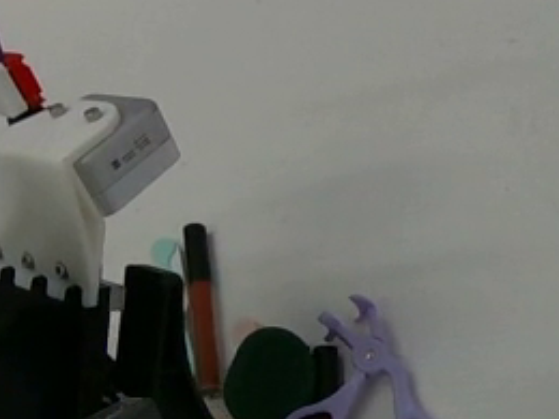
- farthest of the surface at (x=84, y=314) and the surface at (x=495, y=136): surface at (x=495, y=136)
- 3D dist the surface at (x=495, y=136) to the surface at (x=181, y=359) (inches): 9
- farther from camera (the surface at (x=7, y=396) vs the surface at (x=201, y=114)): surface at (x=201, y=114)
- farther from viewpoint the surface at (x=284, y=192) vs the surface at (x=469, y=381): surface at (x=284, y=192)
